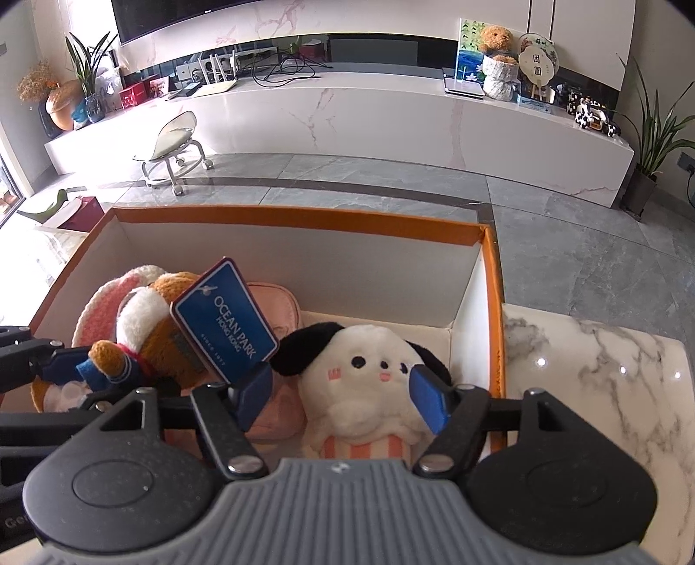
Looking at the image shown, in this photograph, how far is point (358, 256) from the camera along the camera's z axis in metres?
0.213

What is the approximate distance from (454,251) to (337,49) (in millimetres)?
1351

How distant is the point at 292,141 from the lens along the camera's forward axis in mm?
1226

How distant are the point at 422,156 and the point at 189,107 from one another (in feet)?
3.374

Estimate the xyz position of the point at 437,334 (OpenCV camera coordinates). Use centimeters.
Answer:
(7.8, 3.4, 25.7)

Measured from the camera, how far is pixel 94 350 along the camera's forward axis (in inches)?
4.05

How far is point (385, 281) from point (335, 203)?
86.5 centimetres

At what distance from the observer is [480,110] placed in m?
0.935

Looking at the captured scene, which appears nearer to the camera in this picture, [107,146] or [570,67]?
[570,67]

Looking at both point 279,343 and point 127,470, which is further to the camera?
point 279,343

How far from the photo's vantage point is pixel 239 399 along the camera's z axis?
9.3 centimetres

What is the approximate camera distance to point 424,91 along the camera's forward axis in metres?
0.970

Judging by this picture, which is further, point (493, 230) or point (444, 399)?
point (493, 230)

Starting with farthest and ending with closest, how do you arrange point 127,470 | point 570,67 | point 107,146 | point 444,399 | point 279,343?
point 107,146, point 570,67, point 279,343, point 444,399, point 127,470

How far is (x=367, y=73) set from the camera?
44.51 inches

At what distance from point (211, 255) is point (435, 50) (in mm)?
1313

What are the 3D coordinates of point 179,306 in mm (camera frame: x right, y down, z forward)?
(-68, 6, 125)

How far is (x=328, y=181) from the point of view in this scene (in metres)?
1.125

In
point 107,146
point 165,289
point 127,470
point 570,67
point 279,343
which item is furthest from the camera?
point 107,146

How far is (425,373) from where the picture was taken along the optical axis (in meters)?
0.118

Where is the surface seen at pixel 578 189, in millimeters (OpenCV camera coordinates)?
(967, -423, 1019)

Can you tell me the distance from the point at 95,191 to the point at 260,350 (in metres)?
1.852

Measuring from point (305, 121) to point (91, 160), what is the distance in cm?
145.0
